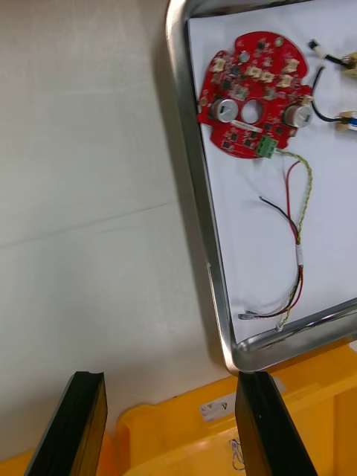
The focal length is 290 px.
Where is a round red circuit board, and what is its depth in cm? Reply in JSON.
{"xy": [274, 71], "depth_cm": 23.2}
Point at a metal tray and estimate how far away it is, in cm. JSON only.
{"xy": [342, 323], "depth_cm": 33.9}
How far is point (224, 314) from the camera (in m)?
0.30
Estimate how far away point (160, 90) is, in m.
0.22
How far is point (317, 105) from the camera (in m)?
0.26
